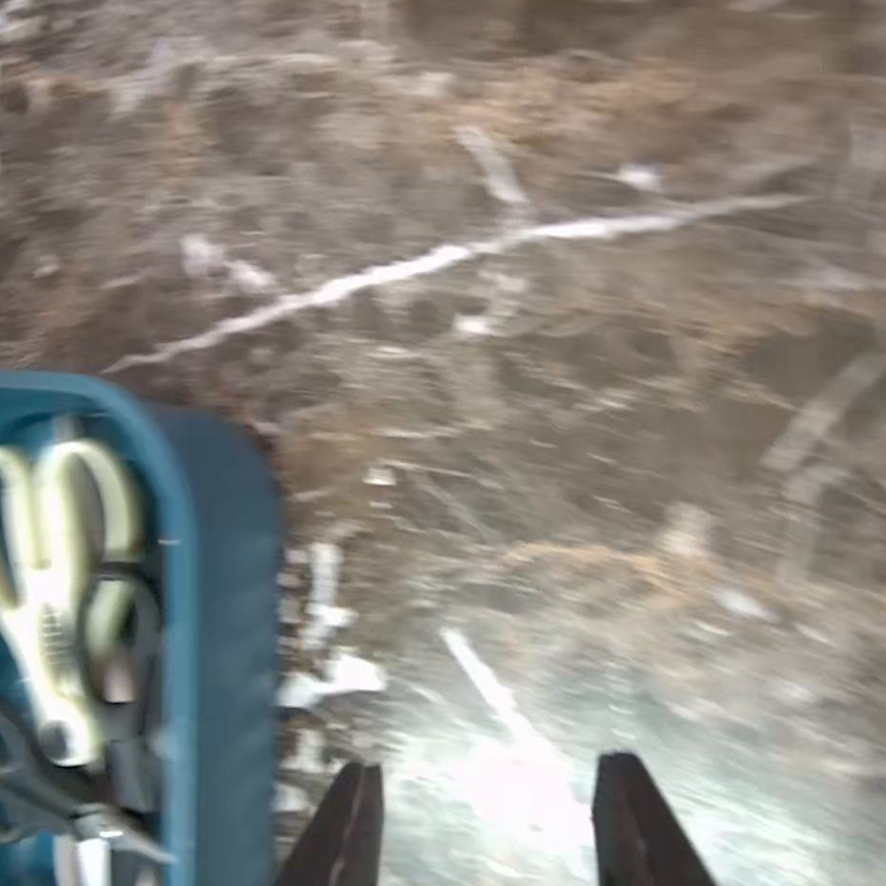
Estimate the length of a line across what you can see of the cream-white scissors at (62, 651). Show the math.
True span: about 11.4 cm
Opposite edges: (43, 454), (74, 765)
Span in pixels = sqrt((74 - 43)^2 + (765 - 454)^2) = 313 px
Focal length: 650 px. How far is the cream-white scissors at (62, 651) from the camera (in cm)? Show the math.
Distance from the camera = focal length * true span / span in pixels = 650 * 11.4 / 313 = 23.7 cm
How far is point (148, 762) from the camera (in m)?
0.245
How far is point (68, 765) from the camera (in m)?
0.256
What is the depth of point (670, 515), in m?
0.207
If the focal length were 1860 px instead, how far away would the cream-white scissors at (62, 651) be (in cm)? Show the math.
Distance from the camera = focal length * true span / span in pixels = 1860 * 11.4 / 313 = 67.7 cm
